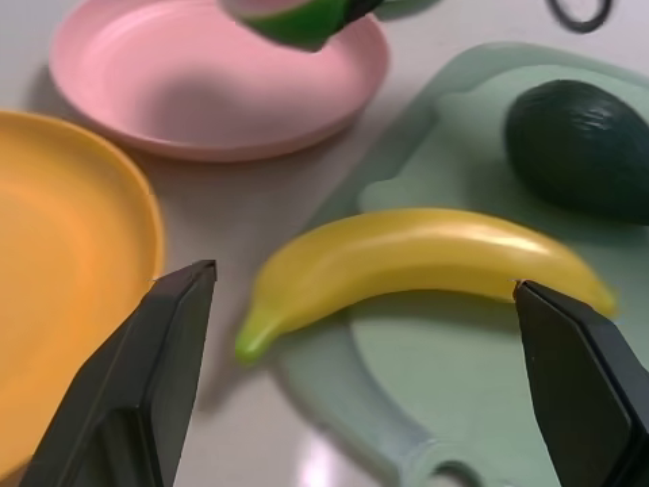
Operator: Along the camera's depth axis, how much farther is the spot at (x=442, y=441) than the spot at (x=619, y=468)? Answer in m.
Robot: 0.118 m, approximately.
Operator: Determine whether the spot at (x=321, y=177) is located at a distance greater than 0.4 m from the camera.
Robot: no
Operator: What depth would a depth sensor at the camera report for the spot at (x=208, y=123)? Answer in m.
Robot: I'd estimate 0.311 m.
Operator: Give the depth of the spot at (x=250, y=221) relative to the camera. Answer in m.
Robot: Roughly 0.270 m from the viewpoint.
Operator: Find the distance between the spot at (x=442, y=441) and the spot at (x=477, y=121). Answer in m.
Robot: About 0.204 m apart.
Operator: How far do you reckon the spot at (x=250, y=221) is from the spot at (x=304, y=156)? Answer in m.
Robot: Best guess: 0.056 m.
